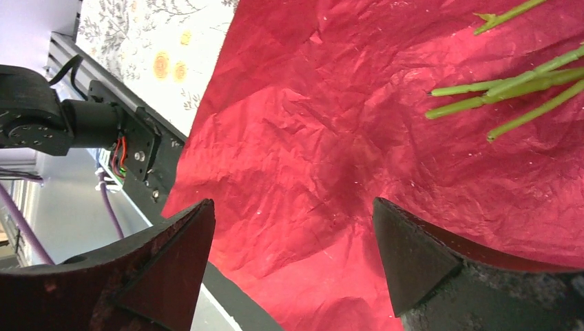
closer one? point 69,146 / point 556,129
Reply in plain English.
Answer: In this photo, of point 69,146 and point 556,129, the one closer to the camera is point 556,129.
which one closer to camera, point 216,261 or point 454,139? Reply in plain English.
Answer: In this photo, of point 216,261 and point 454,139, the one closer to the camera is point 454,139.
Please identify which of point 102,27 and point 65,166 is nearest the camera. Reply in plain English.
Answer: Of point 102,27 and point 65,166, the shallower in depth is point 102,27.
